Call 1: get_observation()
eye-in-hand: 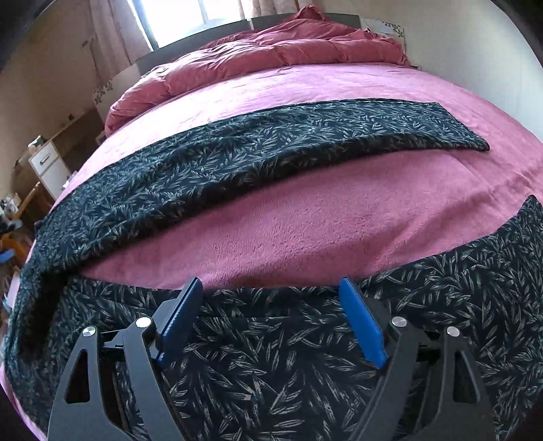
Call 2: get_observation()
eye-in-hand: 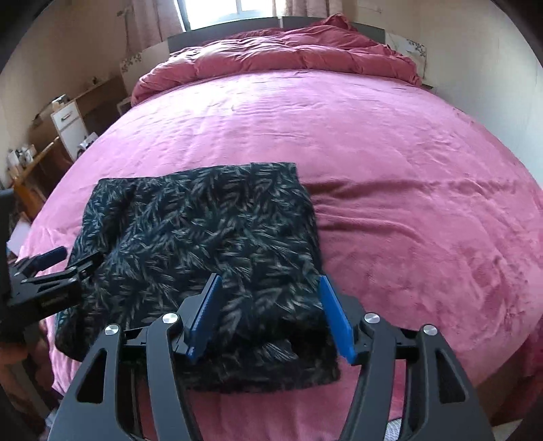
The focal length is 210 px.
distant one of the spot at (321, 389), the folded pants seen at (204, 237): The folded pants seen at (204, 237)
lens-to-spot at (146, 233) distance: 176 mm
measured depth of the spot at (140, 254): 160 mm
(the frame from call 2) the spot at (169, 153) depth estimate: 331 mm
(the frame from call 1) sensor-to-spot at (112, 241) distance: 160 mm
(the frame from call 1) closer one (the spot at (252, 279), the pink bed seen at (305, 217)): The spot at (252, 279)
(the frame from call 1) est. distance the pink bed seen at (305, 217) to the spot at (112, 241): 179 mm
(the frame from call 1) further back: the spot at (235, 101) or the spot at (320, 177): The spot at (235, 101)
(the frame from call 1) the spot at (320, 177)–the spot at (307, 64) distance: 854 mm
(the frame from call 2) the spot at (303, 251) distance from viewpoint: 152 mm
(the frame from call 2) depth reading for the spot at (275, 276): 139 mm
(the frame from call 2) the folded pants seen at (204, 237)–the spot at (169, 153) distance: 254 mm
